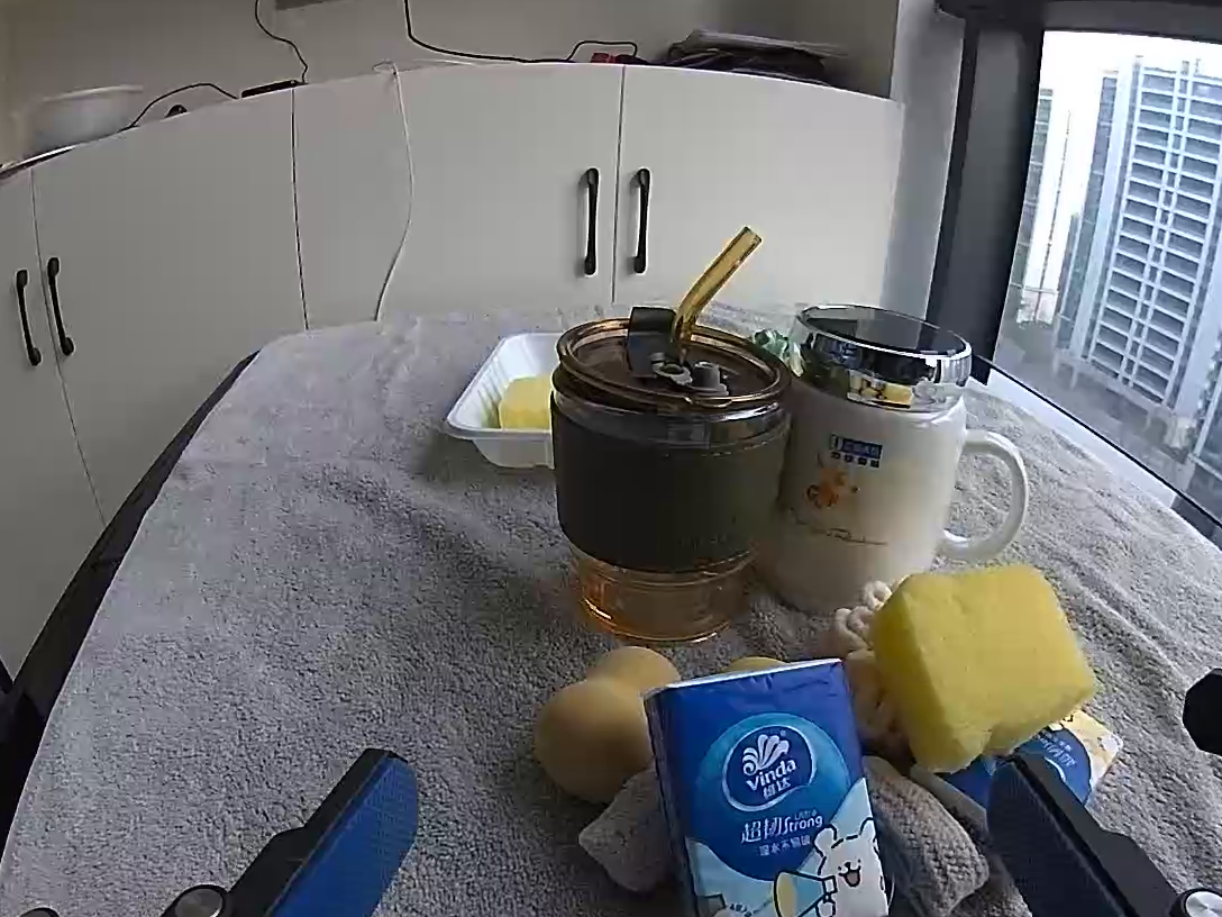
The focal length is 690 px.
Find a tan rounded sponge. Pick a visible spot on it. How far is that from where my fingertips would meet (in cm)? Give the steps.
Where the fingertips would meet: pixel (696, 741), depth: about 13.1 cm
Tan rounded sponge: pixel (601, 719), depth: about 19.6 cm
Ahead = object depth - fingertip depth = 19.6 - 13.1 = 6.5 cm
Right of the fingertips: about -2.8 cm
Down from the fingertips: about 1.1 cm
Total distance = sqrt(ahead^2 + right^2 + down^2) = sqrt(6.5^2 + (-2.8)^2 + 1.1^2) = 7.2 cm
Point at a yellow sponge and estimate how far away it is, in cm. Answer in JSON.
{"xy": [525, 399], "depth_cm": 40.6}
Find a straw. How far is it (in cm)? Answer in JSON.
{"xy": [712, 286], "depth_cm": 23.2}
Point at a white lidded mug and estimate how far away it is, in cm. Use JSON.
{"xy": [873, 466], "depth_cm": 25.7}
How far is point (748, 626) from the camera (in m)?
0.289
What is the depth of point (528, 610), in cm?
28.4
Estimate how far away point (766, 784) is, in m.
0.166
